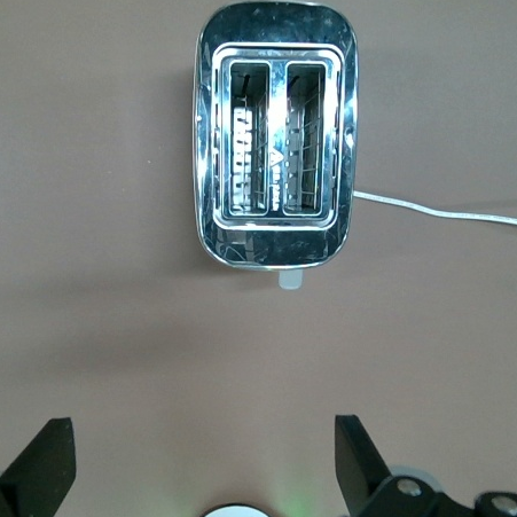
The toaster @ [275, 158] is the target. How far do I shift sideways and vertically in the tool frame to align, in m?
Right by 0.052 m / up by 0.128 m.
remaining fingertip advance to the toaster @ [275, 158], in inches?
10.7 in.
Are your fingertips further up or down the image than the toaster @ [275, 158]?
Down.
